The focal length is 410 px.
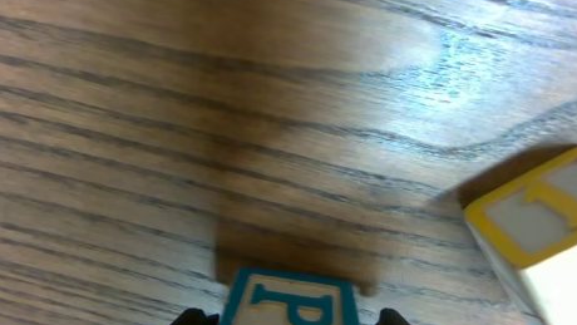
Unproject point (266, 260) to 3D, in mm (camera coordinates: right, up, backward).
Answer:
(-6, -25, -103)

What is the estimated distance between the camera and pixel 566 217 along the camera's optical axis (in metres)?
0.073

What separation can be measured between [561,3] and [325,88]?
0.050m

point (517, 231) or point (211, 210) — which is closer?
point (517, 231)

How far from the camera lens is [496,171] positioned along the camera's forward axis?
0.093m

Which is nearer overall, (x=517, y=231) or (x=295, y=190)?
(x=517, y=231)

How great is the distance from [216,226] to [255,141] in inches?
0.95

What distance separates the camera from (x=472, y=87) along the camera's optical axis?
0.089 metres

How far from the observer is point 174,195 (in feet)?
0.328

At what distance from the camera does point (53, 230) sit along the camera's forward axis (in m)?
0.105

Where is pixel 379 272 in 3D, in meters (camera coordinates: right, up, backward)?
(0.023, -0.028, -0.102)

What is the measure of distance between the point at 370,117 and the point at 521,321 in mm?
67

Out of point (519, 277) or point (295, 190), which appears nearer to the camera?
point (519, 277)

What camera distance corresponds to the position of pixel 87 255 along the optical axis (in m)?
0.106

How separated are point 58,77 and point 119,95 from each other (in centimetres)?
1.5

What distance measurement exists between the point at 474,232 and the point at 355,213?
26 millimetres

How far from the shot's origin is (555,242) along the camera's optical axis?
6.9cm

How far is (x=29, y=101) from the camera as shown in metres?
0.096

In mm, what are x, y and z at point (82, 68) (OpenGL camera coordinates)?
(-47, 22, -94)

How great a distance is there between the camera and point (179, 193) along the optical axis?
10.0cm

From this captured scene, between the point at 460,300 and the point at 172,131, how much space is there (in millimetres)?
83
